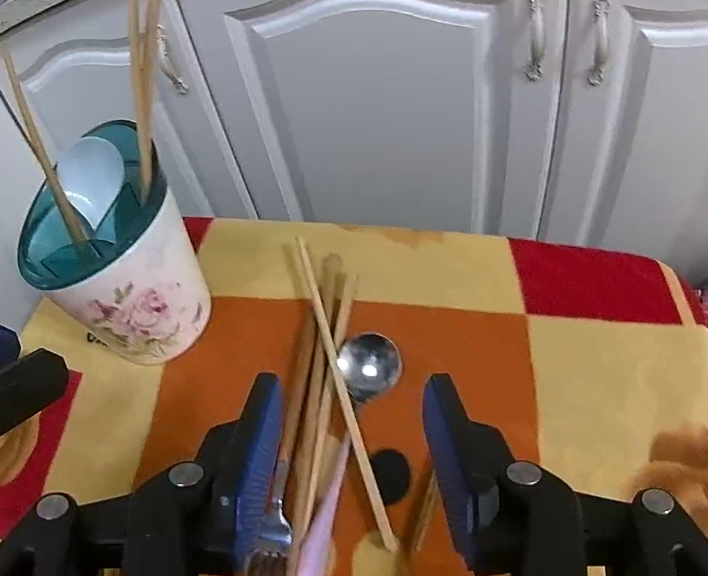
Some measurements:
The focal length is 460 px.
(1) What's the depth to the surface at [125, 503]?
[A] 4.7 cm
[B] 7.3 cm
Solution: [B] 7.3 cm
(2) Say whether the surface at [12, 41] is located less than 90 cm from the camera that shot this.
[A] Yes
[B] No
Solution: [A] Yes
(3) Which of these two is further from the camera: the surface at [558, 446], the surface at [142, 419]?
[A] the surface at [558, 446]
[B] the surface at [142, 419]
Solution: [B] the surface at [142, 419]
